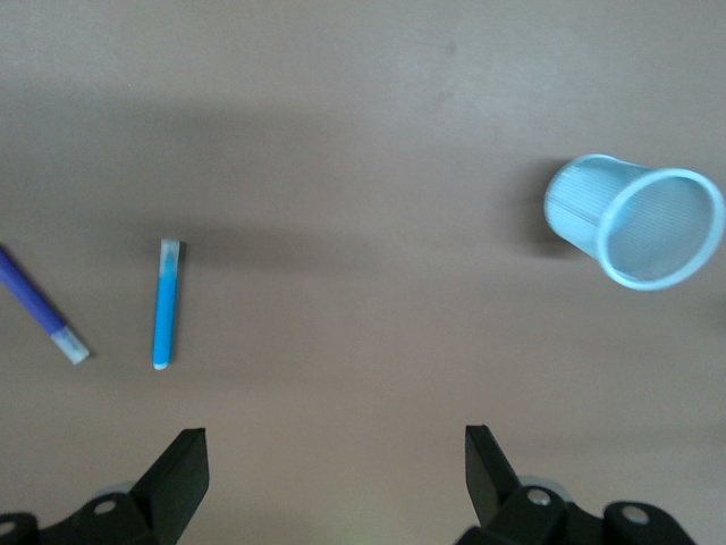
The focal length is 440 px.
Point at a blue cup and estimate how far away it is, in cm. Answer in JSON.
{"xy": [649, 224], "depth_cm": 37.1}
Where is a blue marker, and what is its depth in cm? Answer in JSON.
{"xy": [170, 246], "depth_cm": 39.4}
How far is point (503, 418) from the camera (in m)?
0.488
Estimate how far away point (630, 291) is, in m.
0.436
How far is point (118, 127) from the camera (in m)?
0.360
